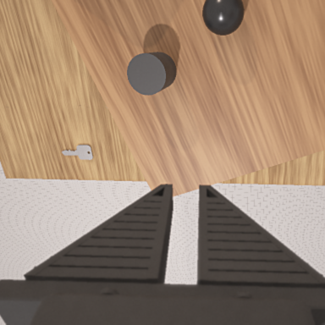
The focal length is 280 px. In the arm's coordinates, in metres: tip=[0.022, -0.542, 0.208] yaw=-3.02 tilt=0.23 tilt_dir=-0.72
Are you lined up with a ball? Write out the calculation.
Ball: pixel (223, 15)
Spot straight below the gripper: (227, 96)
Offset right in the picture ~ -0.006 m
Offset up in the picture ~ 0.083 m
Picture right, in the arm's axes = (cos(yaw), sin(yaw)) = (cos(-3.02), sin(-3.02)) = (-0.993, -0.121)
Picture up, in the arm's axes = (-sin(yaw), cos(yaw)) = (0.121, -0.993)
Move = offset right * picture right + offset up * picture up = -0.006 * (-0.993, -0.121) + 0.083 * (0.121, -0.993) = (0.016, -0.082) m
New position = tip + move = (0.022, -0.542) + (0.016, -0.082) = (0.038, -0.624) m
Length of the move = sqrt(0.016**2 + (-0.082)**2) = 0.084 m
Lined up (within 0.02 m)? 0.084 >= 0.02, so no
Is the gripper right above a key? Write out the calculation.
Key: pixel (80, 152)
Spot straight below the gripper: (227, 96)
Offset right in the picture ~ -0.204 m
Offset up in the picture ~ -0.090 m
Picture right, in the arm's axes = (cos(yaw), sin(yaw)) = (cos(-3.02), sin(-3.02)) = (-0.993, -0.121)
Picture up, in the arm's axes = (-sin(yaw), cos(yaw)) = (0.121, -0.993)
Move = offset right * picture right + offset up * picture up = -0.204 * (-0.993, -0.121) + (-0.090) * (0.121, -0.993) = (0.192, 0.114) m
New position = tip + move = (0.022, -0.542) + (0.192, 0.114) = (0.214, -0.428) m
Length of the move = sqrt(0.192**2 + 0.114**2) = 0.223 m
Lined up (within 0.02 m)? 0.223 >= 0.02, so no
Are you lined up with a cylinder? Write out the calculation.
Cylinder: pixel (150, 72)
Spot straight below the gripper: (227, 96)
Offset right in the picture ~ -0.079 m
Offset up in the picture ~ 0.029 m
Picture right, in the arm's axes = (cos(yaw), sin(yaw)) = (cos(-3.02), sin(-3.02)) = (-0.993, -0.121)
Picture up, in the arm's axes = (-sin(yaw), cos(yaw)) = (0.121, -0.993)
Move = offset right * picture right + offset up * picture up = -0.079 * (-0.993, -0.121) + 0.029 * (0.121, -0.993) = (0.082, -0.019) m
New position = tip + move = (0.022, -0.542) + (0.082, -0.019) = (0.104, -0.561) m
Length of the move = sqrt(0.082**2 + (-0.019)**2) = 0.084 m
Lined up (within 0.02 m)? 0.084 >= 0.02, so no
